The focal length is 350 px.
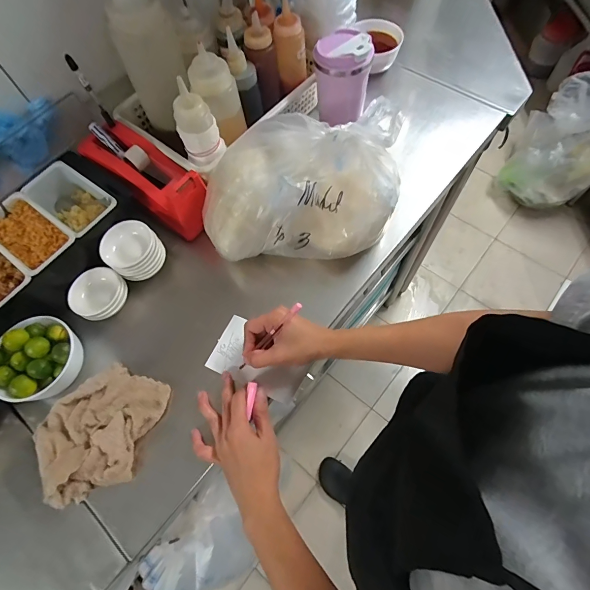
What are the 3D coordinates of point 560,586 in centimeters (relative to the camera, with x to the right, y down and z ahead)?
(12.7, 13.9, 16.8)

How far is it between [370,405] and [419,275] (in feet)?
1.808

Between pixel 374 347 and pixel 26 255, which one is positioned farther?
pixel 26 255

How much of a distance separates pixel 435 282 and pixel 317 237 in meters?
1.063

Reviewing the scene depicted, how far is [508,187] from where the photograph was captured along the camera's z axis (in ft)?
4.740

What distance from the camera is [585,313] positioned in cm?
28.0

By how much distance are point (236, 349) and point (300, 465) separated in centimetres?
86.7

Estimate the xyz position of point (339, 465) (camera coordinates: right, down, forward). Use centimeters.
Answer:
(14.5, 55.4, 114.4)

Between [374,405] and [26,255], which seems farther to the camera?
[374,405]

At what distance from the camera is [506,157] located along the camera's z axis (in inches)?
59.84

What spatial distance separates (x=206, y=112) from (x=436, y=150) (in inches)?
20.99

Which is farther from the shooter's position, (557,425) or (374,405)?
(374,405)

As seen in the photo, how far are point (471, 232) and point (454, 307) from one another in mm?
318

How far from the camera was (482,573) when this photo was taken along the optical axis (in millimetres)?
189

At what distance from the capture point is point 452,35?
709mm

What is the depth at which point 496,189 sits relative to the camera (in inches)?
58.17

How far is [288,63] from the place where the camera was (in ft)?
1.831

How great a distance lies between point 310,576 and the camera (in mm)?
317

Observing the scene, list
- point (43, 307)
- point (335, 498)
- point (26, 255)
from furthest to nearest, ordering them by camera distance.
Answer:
1. point (335, 498)
2. point (43, 307)
3. point (26, 255)

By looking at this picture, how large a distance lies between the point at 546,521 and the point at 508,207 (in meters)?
1.517

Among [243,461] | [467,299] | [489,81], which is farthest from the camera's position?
[467,299]

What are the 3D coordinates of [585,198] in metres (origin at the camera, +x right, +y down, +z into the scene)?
(1.319, -0.437, 1.597)

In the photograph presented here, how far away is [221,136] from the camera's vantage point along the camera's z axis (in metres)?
0.534
